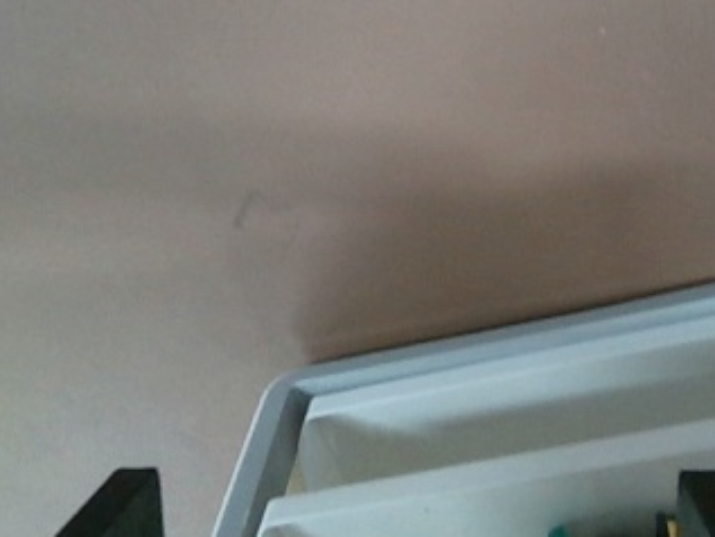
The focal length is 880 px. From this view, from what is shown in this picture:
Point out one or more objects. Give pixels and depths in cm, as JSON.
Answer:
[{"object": "open drawer", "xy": [646, 463], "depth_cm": 28.2}]

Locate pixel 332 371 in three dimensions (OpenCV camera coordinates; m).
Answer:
(-0.009, 0.043, 0.383)

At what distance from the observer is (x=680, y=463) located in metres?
0.280

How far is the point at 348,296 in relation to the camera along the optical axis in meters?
0.375

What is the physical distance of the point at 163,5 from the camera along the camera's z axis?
12.50 inches

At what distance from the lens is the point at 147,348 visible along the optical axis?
408mm

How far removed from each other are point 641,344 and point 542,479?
0.260 ft

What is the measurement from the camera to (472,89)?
31.5 cm

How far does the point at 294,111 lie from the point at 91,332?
0.486 feet

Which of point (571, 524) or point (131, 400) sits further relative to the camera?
point (131, 400)

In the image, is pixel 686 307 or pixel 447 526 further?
pixel 686 307

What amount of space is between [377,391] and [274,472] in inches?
2.10

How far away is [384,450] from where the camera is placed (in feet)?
1.233

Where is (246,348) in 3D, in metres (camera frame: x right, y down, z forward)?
(-0.047, 0.035, 0.400)

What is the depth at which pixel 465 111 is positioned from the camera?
32.0 centimetres

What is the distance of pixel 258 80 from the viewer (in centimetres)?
32.8

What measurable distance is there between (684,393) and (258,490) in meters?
0.169

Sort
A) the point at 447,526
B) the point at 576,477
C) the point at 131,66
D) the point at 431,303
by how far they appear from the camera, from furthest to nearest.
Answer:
the point at 431,303 → the point at 131,66 → the point at 447,526 → the point at 576,477
